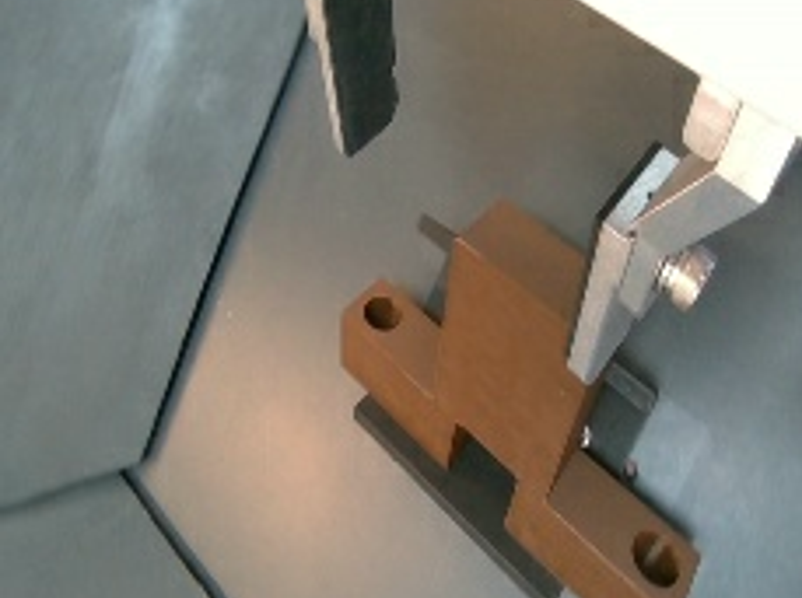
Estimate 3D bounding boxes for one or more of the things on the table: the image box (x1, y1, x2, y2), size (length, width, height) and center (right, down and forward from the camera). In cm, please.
- brown plastic block: [438, 203, 595, 490], [7.1, 6.2, 9.4], [5.7, 2.2, 23.0] cm

